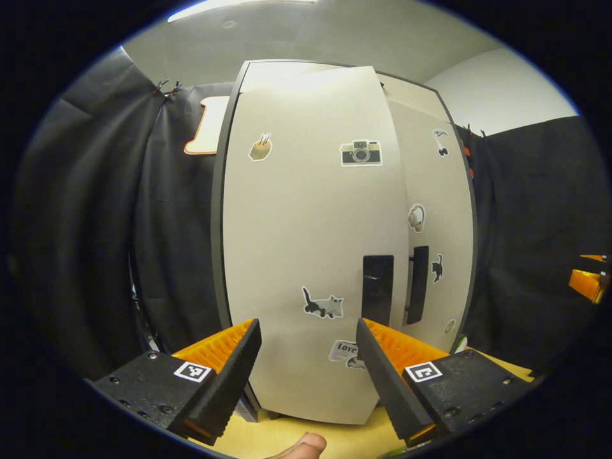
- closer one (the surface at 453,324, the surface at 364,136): the surface at 364,136
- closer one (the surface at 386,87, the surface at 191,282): the surface at 386,87
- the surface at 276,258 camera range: 25.4 cm
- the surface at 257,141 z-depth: 27.3 cm
